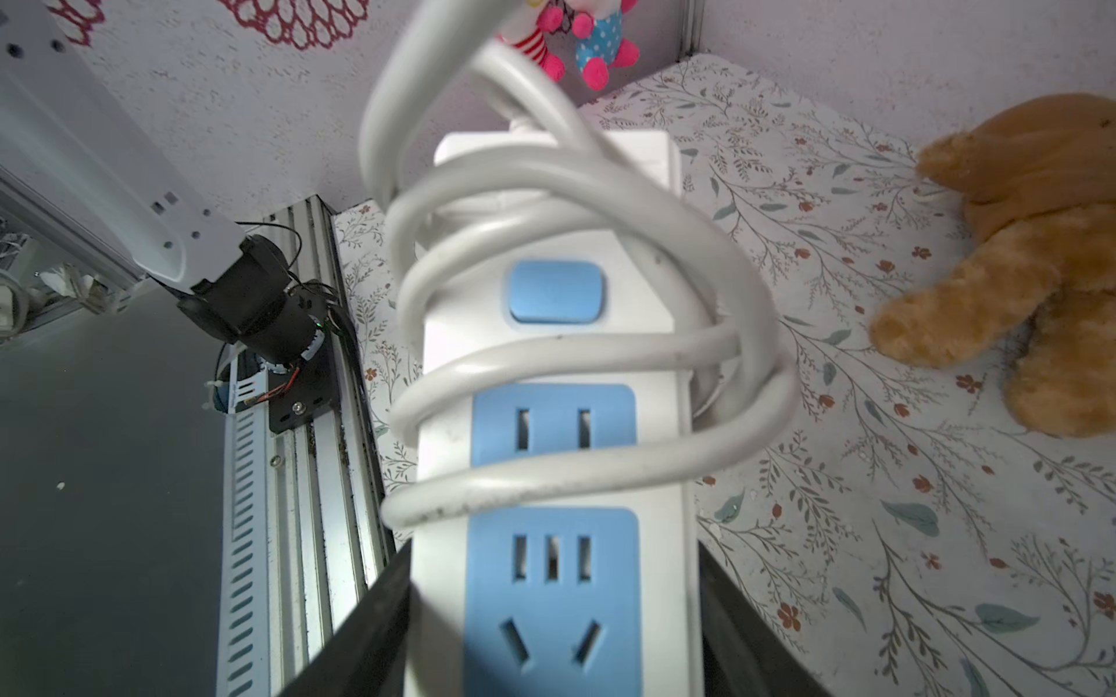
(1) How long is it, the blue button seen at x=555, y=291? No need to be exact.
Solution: around 19mm
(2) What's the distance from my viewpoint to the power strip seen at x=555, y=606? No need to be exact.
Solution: around 70mm
